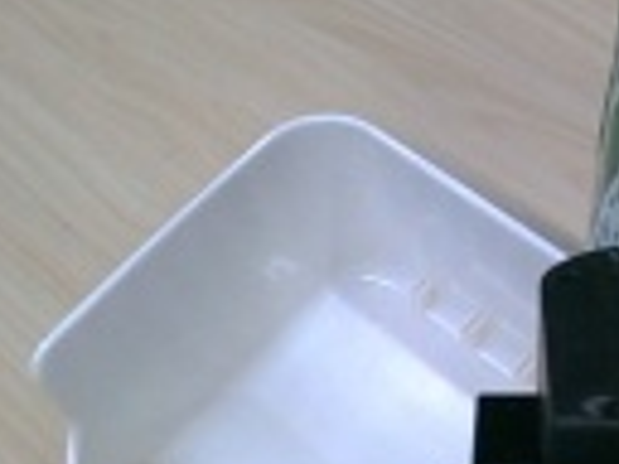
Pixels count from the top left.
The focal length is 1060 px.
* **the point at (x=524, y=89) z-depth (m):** 0.45
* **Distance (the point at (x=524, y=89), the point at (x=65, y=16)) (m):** 0.22
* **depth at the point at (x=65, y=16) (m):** 0.51
